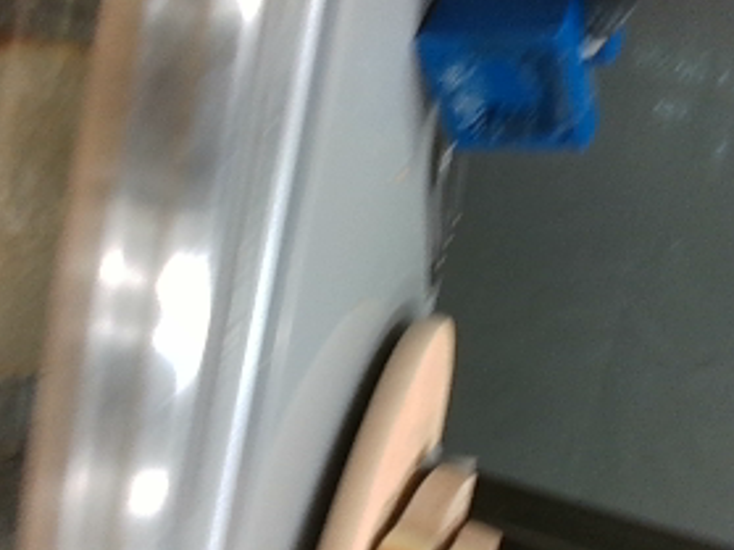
Q1. Find the depth of point x=64, y=96.
A1. 23.9 cm

Q2. Which of these is closer to the viewer: point x=309, y=182 or point x=38, y=85?
A2. point x=309, y=182

Q3. Q: distance between point x=309, y=182 and point x=440, y=503?
A3. 12.9 cm

Q4. Depth to point x=440, y=503, please.
A4. 25.3 cm

Q5. need distance point x=406, y=453 to point x=38, y=85
A5. 15.2 cm

Q6. Could you tell me how far apart point x=406, y=38 and point x=64, y=96 really are?
A6. 10.4 cm

Q7. Point x=406, y=453: less than 10 cm from camera? Yes or no?
A7. no

Q8. Which has the larger depth value, point x=238, y=403 or point x=406, y=38?
A8. point x=406, y=38

